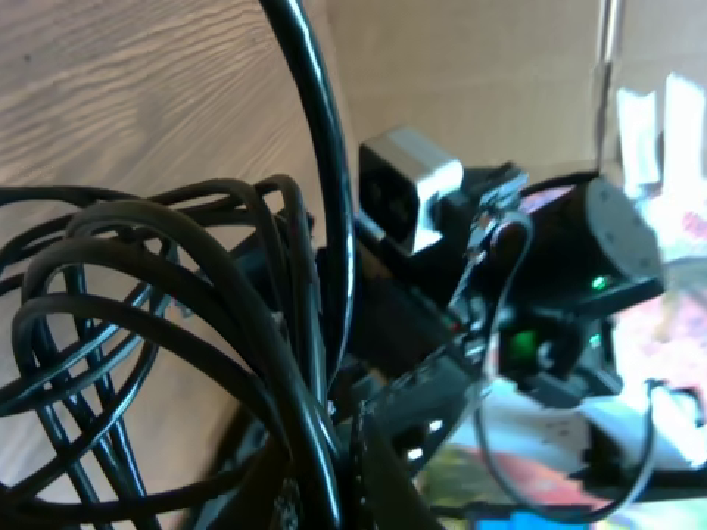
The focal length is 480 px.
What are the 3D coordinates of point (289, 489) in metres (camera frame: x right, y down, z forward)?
(-0.009, 0.031, 0.066)

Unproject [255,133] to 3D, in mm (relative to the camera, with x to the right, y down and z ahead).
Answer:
(-118, -158, 569)

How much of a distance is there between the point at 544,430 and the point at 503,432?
3.9 cm

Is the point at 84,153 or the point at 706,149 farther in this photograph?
the point at 706,149

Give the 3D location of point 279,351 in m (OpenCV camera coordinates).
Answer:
(-0.012, 0.014, 0.076)

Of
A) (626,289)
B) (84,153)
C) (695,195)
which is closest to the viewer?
(626,289)

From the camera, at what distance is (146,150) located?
1.292 feet

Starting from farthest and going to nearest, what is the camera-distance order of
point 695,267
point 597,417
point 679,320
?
point 679,320 → point 695,267 → point 597,417

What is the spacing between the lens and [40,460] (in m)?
0.30

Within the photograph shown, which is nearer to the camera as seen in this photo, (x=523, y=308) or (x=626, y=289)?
(x=626, y=289)

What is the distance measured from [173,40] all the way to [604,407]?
1.557ft

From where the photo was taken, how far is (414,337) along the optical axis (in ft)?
0.70

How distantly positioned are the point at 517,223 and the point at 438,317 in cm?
7.0

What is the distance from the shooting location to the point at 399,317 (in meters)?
0.22

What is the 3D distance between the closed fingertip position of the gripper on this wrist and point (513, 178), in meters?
0.15

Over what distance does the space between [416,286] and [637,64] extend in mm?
752

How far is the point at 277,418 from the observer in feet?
0.26

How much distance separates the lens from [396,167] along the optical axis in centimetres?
19.4

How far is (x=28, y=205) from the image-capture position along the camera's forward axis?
0.29m

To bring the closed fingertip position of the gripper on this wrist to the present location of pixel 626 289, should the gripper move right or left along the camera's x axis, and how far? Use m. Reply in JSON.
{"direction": "right", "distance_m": 0.143}

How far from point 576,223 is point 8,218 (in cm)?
32.1

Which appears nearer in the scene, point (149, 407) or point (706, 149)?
point (149, 407)

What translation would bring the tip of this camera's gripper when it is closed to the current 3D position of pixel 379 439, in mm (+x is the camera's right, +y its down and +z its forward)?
(8, -5, -16)

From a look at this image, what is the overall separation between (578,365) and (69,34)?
402 millimetres

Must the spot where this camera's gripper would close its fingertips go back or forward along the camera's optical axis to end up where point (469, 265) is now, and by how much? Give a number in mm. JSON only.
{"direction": "forward", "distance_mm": 123}

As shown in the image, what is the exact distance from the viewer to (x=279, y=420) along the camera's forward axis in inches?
3.03

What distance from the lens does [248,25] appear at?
55.2 centimetres
